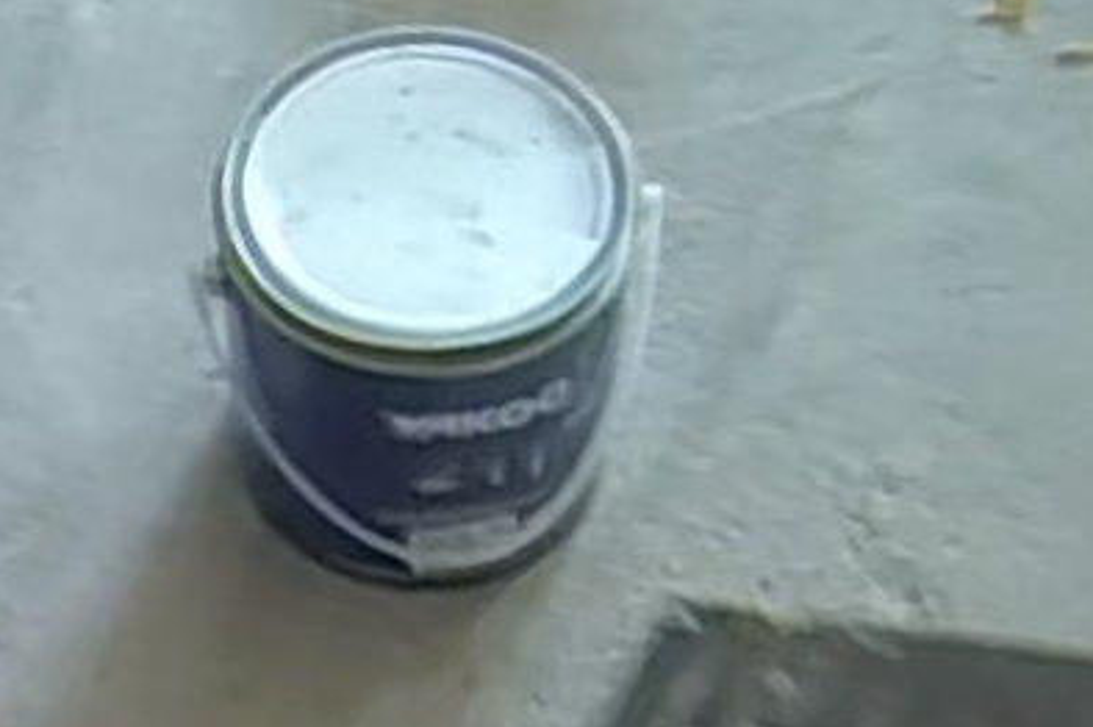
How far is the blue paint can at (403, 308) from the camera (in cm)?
81.1
